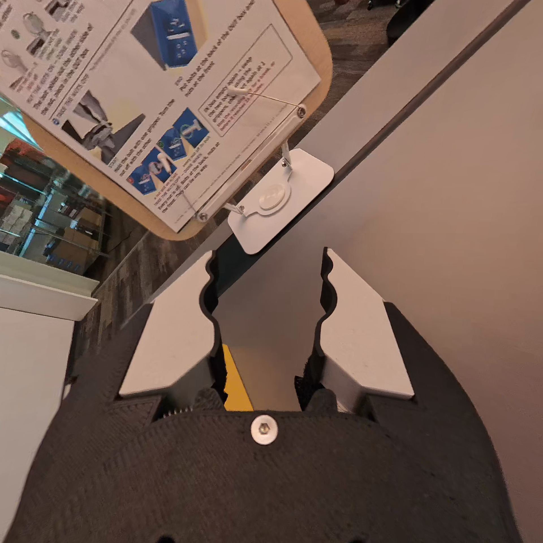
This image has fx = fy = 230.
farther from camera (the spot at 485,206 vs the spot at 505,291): The spot at 485,206
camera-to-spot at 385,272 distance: 29.5 cm
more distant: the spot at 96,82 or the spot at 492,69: The spot at 492,69
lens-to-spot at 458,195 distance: 28.1 cm
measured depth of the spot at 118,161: 29.2 cm
